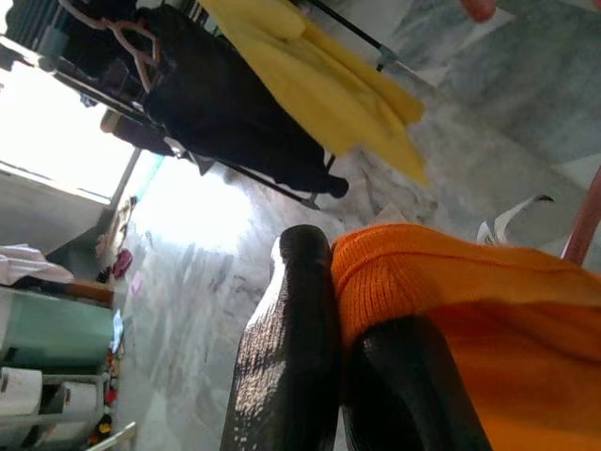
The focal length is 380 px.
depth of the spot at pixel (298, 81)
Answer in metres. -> 0.551 m
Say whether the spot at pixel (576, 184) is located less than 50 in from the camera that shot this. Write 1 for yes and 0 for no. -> 1
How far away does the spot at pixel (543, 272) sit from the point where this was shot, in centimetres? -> 10.0 cm
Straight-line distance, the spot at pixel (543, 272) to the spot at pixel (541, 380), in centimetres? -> 3.2 cm
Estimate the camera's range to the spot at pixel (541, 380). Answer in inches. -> 4.2 in
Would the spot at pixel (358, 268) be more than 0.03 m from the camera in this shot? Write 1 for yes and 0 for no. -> 1
